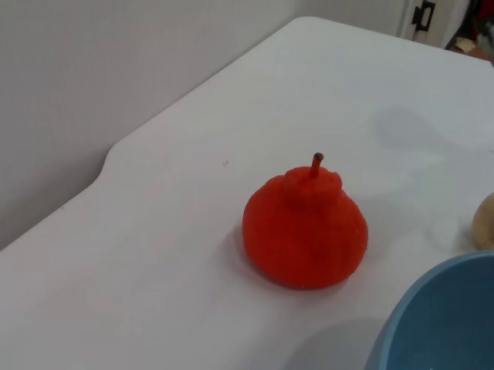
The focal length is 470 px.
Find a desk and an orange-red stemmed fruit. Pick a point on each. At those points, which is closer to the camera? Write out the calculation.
Desk: pixel (155, 253), depth ≈ 33.8 cm
Orange-red stemmed fruit: pixel (305, 230), depth ≈ 29.2 cm
Depths: 29.2 < 33.8
Closer: orange-red stemmed fruit
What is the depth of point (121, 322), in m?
0.30
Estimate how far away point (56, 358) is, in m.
0.28
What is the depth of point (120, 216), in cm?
36.6
